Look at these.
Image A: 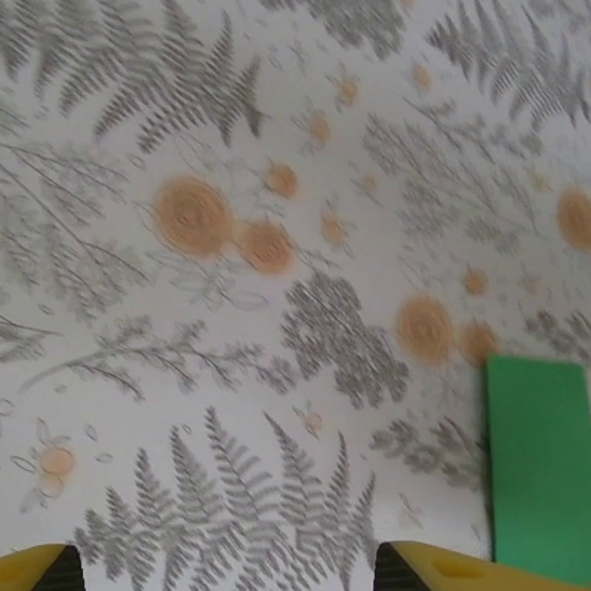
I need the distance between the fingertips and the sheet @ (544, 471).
about 0.319 m
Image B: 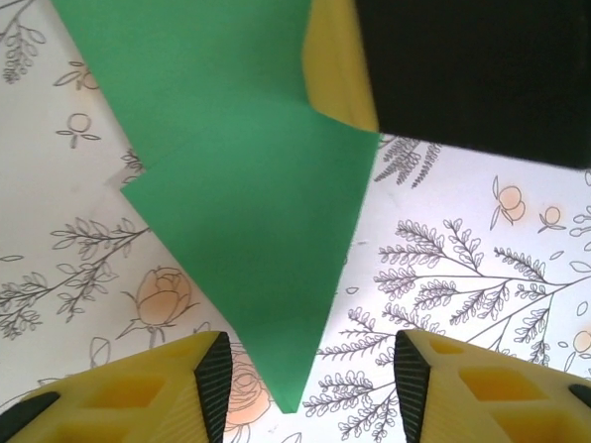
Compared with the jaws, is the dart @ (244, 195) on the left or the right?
left
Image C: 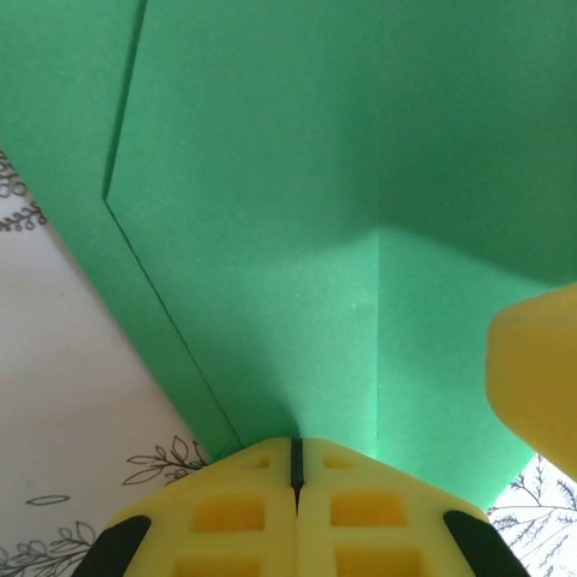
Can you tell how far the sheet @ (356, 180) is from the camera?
about 0.083 m
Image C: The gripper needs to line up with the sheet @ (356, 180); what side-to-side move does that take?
0.010 m right
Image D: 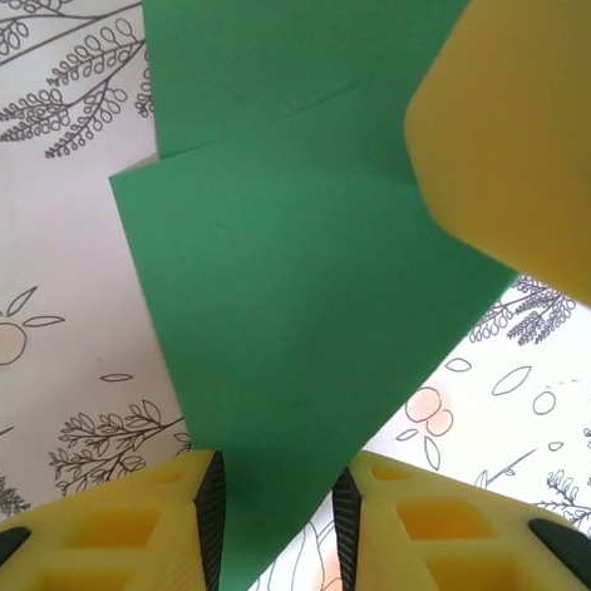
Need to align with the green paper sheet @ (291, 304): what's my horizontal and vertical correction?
0.002 m right; 0.028 m up
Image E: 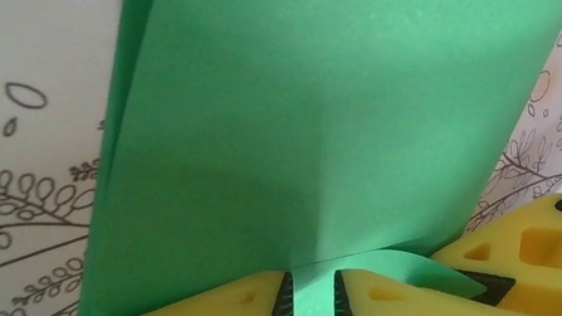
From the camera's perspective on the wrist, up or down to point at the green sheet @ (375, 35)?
up
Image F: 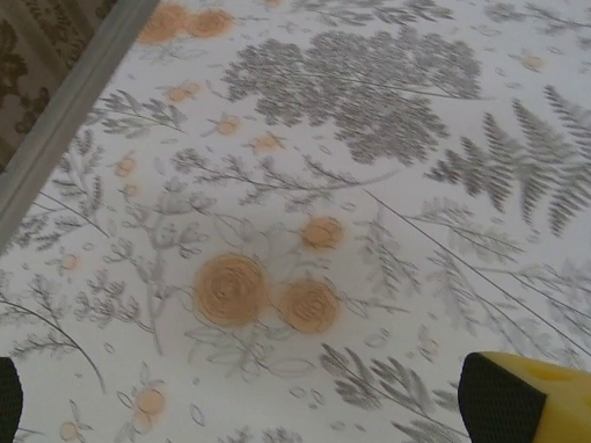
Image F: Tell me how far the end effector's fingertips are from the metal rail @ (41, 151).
about 0.272 m
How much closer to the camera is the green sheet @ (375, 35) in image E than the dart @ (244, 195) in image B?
0.041 m
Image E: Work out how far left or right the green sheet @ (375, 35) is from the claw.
0.010 m right
